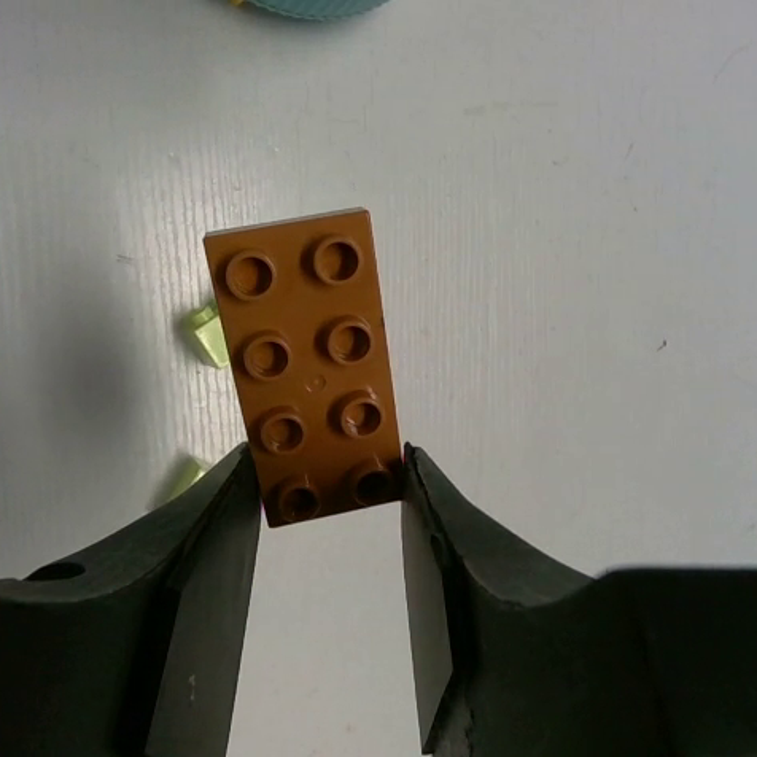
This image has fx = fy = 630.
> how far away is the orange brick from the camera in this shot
The orange brick sits about 11.9cm away.
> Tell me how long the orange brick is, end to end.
I'd guess 6.1cm.
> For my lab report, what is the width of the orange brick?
Probably around 3.0cm.
